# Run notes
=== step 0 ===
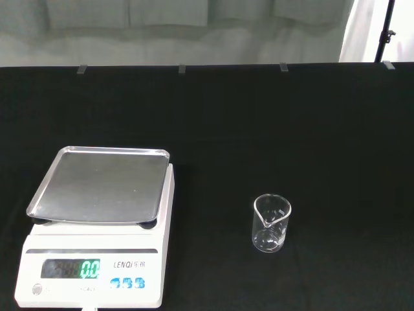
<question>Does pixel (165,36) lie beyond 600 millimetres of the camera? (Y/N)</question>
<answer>Y</answer>
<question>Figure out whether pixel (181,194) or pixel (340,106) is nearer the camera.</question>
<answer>Pixel (181,194)</answer>
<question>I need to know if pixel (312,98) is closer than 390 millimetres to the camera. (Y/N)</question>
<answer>N</answer>
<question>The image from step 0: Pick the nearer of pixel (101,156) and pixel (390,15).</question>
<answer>Pixel (101,156)</answer>
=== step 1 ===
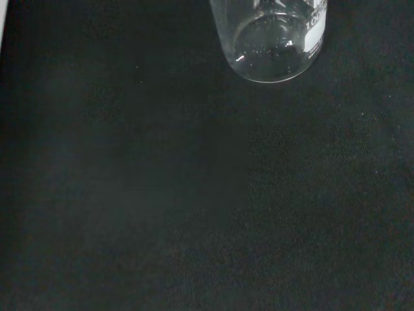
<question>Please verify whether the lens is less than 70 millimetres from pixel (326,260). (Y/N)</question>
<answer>N</answer>
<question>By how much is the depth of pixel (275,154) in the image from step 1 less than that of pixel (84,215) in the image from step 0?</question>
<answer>375 millimetres</answer>
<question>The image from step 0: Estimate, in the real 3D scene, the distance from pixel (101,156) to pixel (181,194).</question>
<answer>149 millimetres</answer>
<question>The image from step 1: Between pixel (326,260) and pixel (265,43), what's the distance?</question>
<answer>93 millimetres</answer>
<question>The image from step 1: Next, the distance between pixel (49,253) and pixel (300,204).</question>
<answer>115 millimetres</answer>
